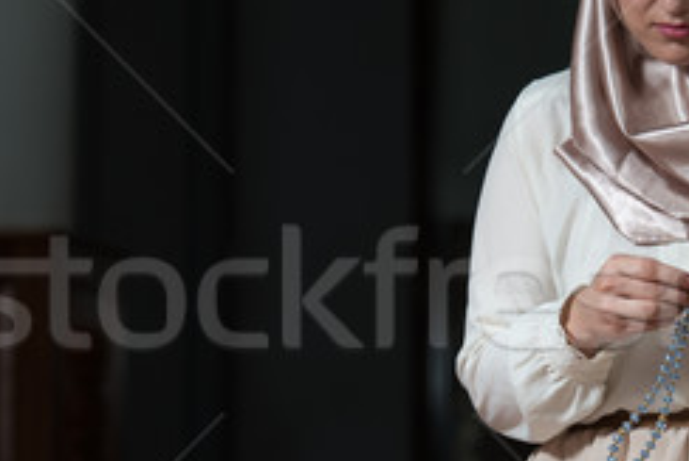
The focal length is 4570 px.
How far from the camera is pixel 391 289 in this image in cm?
1142

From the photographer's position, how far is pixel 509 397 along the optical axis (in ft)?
17.7

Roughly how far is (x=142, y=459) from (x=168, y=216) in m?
0.61

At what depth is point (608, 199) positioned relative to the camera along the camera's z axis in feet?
17.9

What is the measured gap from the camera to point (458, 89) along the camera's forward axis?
11.8m

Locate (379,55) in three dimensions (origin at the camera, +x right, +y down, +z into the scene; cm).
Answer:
(9, -44, 1149)

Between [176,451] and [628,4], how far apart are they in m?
6.11

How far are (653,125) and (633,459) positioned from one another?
403 millimetres

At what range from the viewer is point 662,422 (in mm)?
5424

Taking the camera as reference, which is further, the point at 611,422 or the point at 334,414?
the point at 334,414

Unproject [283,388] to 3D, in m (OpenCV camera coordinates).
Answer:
(-0.15, 0.40, 11.49)

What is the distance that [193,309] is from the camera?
37.6 ft

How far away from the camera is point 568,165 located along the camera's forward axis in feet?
18.1

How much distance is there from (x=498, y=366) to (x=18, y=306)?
13.7ft

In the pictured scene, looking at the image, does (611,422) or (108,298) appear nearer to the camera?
(611,422)

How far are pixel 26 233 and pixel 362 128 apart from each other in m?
2.18

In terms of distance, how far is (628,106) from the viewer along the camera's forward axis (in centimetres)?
550

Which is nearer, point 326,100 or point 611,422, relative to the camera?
point 611,422

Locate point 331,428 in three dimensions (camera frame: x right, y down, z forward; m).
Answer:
(-0.03, 0.50, 11.47)

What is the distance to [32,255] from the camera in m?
9.46

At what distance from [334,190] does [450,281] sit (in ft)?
1.36
